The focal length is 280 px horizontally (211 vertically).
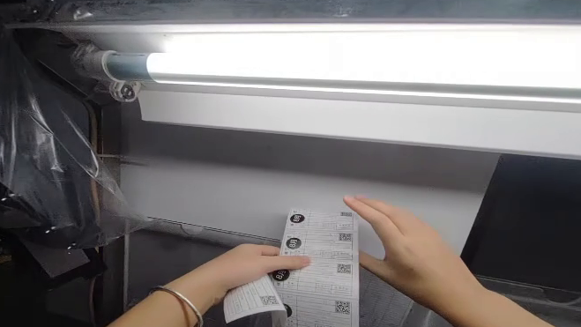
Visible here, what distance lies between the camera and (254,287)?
0.820 ft

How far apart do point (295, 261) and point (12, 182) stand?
0.944ft

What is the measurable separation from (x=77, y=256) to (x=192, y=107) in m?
0.34

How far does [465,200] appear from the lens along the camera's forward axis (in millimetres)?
390

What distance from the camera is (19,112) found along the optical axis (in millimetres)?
239

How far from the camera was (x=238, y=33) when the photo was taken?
19.7 cm

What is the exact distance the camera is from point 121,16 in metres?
0.21

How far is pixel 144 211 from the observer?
17.54 inches

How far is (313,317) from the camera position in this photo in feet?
0.87

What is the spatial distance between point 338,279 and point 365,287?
15.2 centimetres

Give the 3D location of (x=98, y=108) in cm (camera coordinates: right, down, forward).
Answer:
(-28.4, -10.7, 40.6)

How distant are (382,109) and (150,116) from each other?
0.24 metres

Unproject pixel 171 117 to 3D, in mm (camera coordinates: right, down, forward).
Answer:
(-128, -64, 297)

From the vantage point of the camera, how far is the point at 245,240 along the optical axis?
1.379 feet

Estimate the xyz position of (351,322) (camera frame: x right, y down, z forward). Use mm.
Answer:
(60, 206, 253)

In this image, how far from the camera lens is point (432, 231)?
0.28 metres

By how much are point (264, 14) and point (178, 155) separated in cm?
31.2
